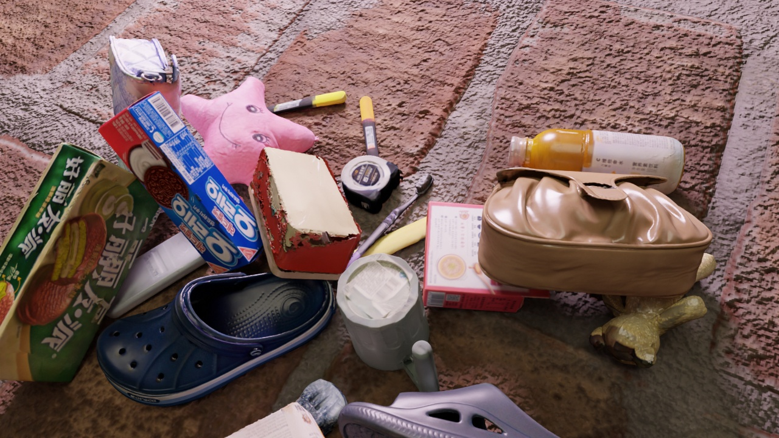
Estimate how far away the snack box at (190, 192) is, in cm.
61.6
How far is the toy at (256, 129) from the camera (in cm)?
74.0
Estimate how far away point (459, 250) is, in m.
0.586
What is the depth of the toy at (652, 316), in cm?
55.3
